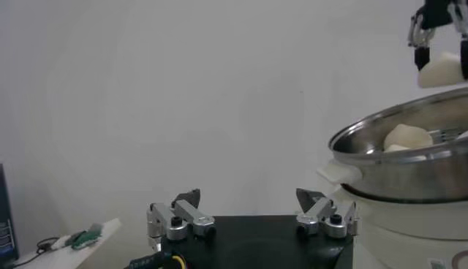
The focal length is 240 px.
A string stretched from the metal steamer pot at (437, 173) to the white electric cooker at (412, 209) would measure 61 millimeters.
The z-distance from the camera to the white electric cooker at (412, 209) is 310 millimeters.
